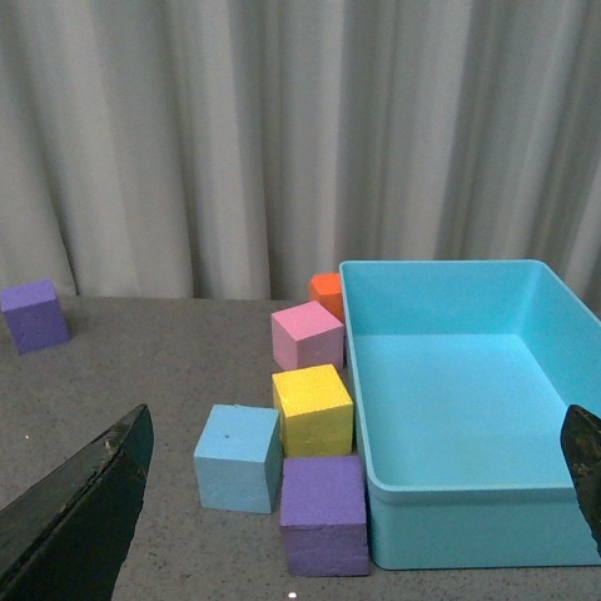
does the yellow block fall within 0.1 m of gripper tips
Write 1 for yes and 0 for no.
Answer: 0
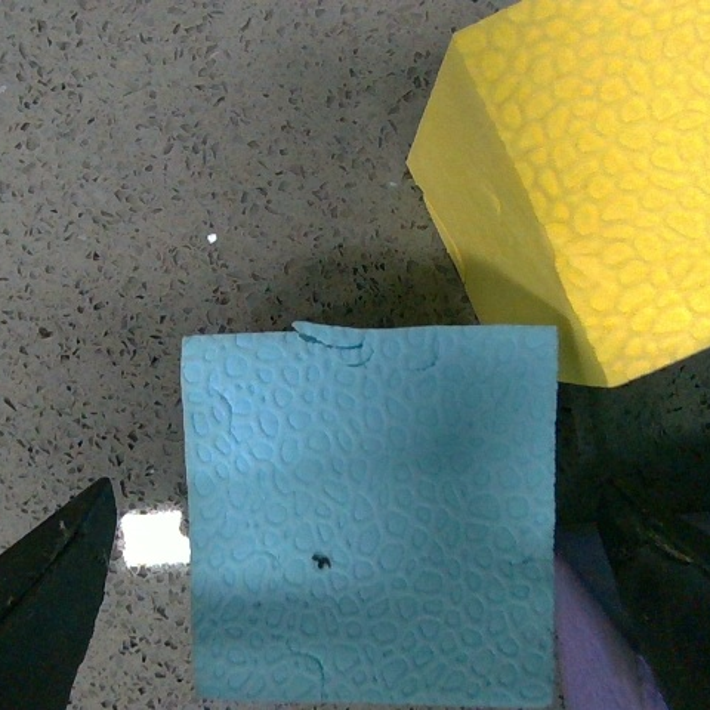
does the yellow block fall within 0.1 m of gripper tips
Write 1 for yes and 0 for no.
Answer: 1
